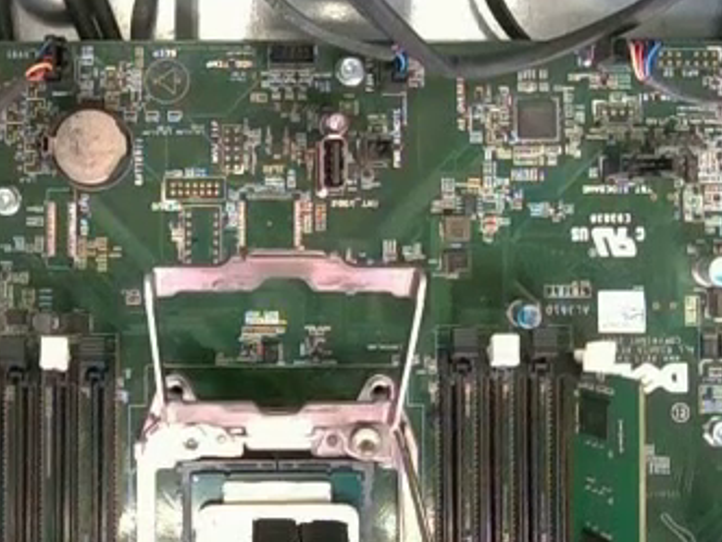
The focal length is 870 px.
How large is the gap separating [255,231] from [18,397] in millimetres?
77

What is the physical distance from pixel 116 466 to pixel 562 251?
0.135 m

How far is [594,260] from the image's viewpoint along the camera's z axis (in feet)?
0.810

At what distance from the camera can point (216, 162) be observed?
9.18 inches

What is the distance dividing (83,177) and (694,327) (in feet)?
0.562

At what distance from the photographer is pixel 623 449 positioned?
21.9 cm

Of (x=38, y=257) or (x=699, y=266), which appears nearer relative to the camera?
(x=38, y=257)

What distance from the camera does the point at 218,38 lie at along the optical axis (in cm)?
24.5

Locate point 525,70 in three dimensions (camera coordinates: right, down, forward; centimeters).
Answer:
(4.5, -5.6, 24.4)

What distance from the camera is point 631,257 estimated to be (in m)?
0.248

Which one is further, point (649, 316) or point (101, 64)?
point (649, 316)

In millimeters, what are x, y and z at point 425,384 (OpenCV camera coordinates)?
(17, 30, 241)

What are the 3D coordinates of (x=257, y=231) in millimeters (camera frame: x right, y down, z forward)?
(-28, -11, 235)

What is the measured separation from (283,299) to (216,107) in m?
0.056

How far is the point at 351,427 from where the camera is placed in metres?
0.232

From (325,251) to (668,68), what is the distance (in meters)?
0.109

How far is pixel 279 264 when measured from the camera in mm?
230

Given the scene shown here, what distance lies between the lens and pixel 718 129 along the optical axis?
251 mm

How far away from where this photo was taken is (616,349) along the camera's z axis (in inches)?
9.76

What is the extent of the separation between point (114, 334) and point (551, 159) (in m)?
0.129

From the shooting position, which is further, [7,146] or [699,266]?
[699,266]
